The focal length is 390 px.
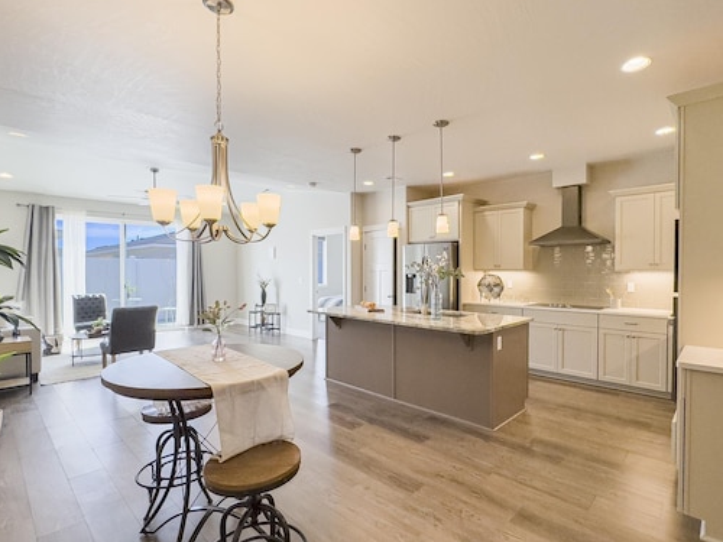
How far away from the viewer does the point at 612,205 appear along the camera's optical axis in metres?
4.71

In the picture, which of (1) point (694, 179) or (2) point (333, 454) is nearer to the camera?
(1) point (694, 179)

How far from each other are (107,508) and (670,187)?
18.6ft

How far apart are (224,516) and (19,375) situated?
15.1 ft

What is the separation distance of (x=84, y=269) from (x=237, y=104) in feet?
22.8

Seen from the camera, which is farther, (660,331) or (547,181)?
(547,181)

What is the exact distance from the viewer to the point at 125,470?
2866mm

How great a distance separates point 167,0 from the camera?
2009mm

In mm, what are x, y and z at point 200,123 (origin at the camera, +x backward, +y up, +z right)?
(-3716, 1365, -1474)

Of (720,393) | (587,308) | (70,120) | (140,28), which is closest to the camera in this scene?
(720,393)

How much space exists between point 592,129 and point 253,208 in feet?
10.6

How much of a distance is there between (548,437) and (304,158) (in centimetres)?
396

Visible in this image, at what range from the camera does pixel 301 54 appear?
247 centimetres

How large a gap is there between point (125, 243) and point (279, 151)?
613cm

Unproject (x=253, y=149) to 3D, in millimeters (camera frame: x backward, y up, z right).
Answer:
(-4523, 1383, -1205)

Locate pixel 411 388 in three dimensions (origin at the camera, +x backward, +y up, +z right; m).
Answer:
(-3.94, -1.21, 0.53)

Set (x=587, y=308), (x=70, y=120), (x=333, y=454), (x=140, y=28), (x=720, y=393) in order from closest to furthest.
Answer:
(x=720, y=393)
(x=140, y=28)
(x=333, y=454)
(x=70, y=120)
(x=587, y=308)

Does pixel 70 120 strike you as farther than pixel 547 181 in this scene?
No

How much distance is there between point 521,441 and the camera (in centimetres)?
309

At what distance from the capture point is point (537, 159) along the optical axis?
15.2ft

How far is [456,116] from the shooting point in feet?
11.1

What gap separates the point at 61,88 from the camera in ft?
9.96

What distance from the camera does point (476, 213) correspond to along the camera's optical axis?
5783mm
